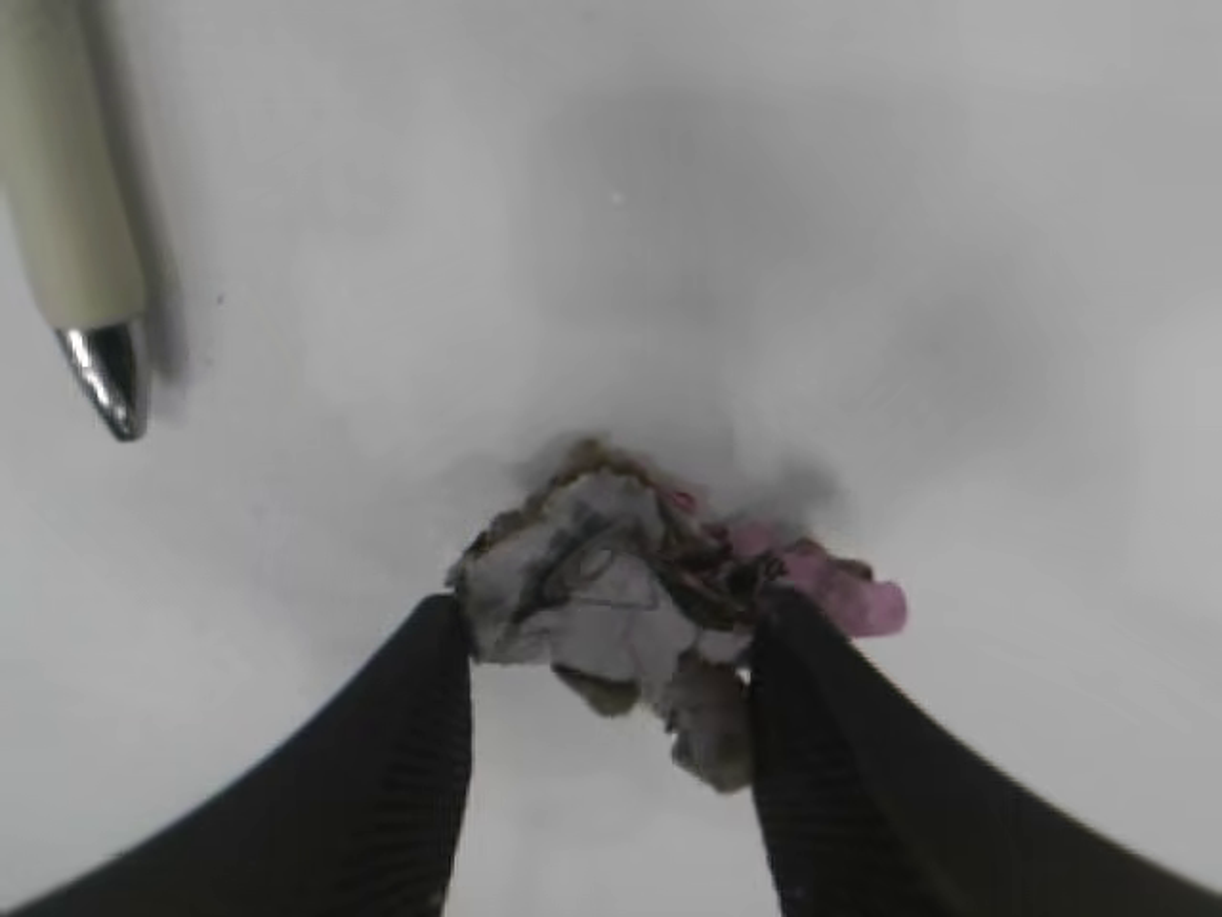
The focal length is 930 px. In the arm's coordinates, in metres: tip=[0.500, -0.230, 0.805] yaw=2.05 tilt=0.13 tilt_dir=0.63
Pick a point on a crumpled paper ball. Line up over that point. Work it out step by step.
Crumpled paper ball: at (611, 572)
Where the gripper would land: (606, 618)
Offset right in the picture ≈ 0.000 m
Offset up in the picture ≈ 0.011 m
Picture right, in the arm's axes = (cos(yaw), sin(yaw)) = (cos(2.05), sin(2.05)) = (-0.461, 0.887)
Picture up, in the arm's axes = (-sin(yaw), cos(yaw)) = (-0.887, -0.461)
Move = offset right × picture right + offset up × picture up = 0.000 × (-0.461, 0.887) + 0.011 × (-0.887, -0.461) = (-0.010, -0.005) m
New position = tip + move = (0.500, -0.230) + (-0.010, -0.005) = (0.490, -0.235) m
Length of the move = √((-0.010)² + (-0.005)²) = 0.011 m
Lined up to begin with (within 0.02 m)? 0.011 < 0.02, so yes
